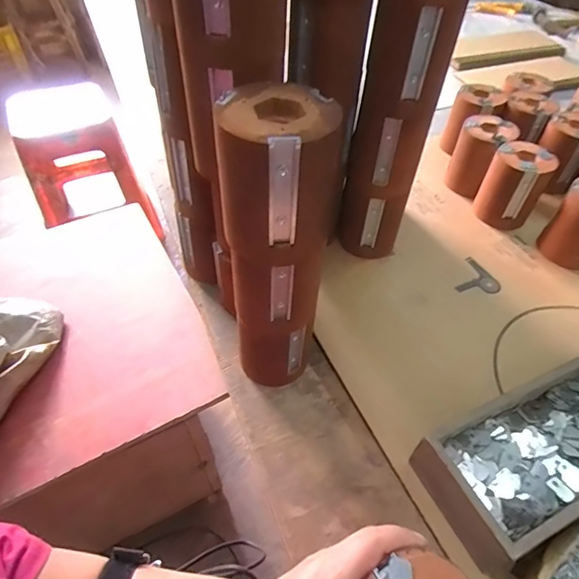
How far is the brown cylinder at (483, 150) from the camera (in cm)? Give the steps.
Opposite edges: (500, 117), (449, 188)
Actual size ≈ 13.7 cm
Size in pixels = √((500 - 449)² + (188 - 117)²) = 87 px
Focal length ≈ 420 px
Distance = focal length × actual size / size in pixels = 420 × 13.7 / 87 = 66.1 cm
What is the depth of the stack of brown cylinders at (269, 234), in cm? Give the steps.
Opposite edges: (277, 83), (277, 386)
Actual size ≈ 26.4 cm
Size in pixels = 386 - 83 = 303 px
Distance = focal length × actual size / size in pixels = 420 × 26.4 / 303 = 36.6 cm
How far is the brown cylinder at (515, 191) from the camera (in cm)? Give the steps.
Opposite edges: (537, 145), (488, 225)
Actual size ≈ 13.6 cm
Size in pixels = √((537 - 488)² + (225 - 145)²) = 94 px
Distance = focal length × actual size / size in pixels = 420 × 13.6 / 94 = 60.8 cm
